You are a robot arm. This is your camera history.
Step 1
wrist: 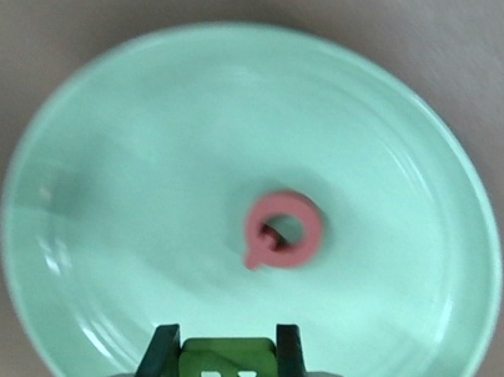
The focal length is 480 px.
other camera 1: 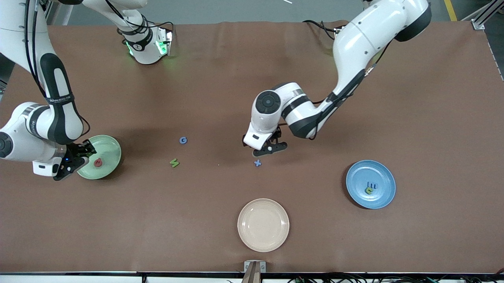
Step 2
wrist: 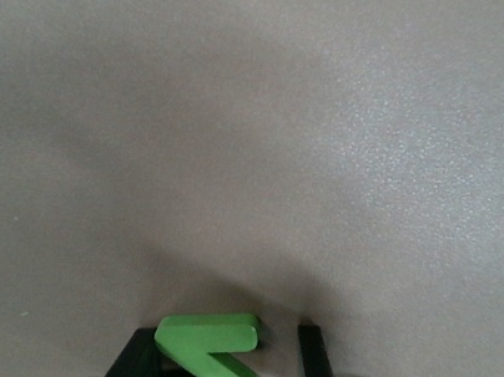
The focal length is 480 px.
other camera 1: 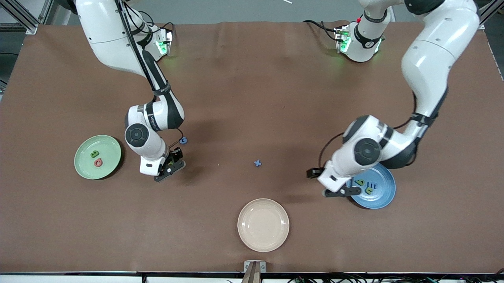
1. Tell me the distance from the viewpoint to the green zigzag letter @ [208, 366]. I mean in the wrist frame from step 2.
0.15 m, roughly.
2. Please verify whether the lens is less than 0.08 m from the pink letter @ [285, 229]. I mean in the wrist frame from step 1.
no
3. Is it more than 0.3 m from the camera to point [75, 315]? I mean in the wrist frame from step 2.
no
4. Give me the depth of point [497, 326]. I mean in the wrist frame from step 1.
It's roughly 0.21 m from the lens.
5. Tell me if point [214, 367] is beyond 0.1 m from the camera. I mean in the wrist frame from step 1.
yes
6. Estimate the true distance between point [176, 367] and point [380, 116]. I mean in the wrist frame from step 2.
About 0.10 m apart.
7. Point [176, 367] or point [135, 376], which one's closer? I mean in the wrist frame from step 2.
It looks like point [135, 376] is nearer.
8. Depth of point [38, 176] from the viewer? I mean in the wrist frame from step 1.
Point [38, 176] sits about 0.20 m away.
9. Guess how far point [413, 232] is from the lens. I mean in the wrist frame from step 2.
Depth: 0.15 m.
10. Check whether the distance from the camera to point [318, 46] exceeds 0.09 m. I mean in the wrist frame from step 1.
yes
